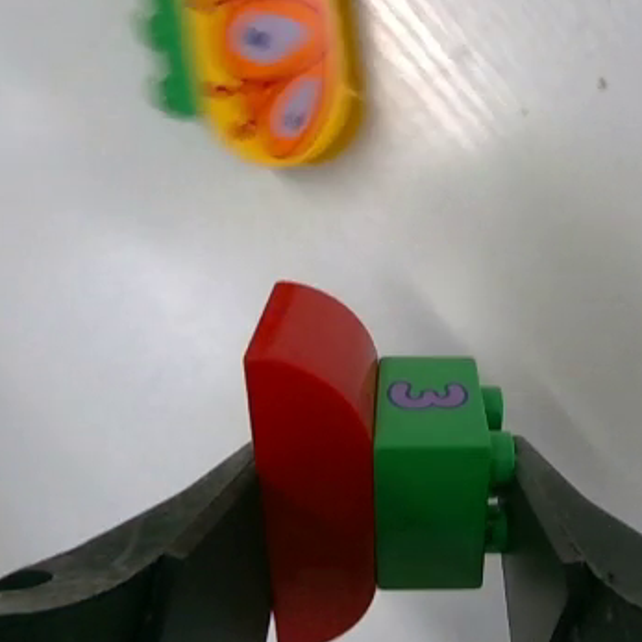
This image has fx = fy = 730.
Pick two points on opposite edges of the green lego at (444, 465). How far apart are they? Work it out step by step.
True size ≈ 4.3 cm
Edge pixels: (444, 358), (444, 587)
Apparent size = 587 - 358 = 229 px
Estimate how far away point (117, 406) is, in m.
0.237
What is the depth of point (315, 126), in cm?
17.7
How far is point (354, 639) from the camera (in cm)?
25.3
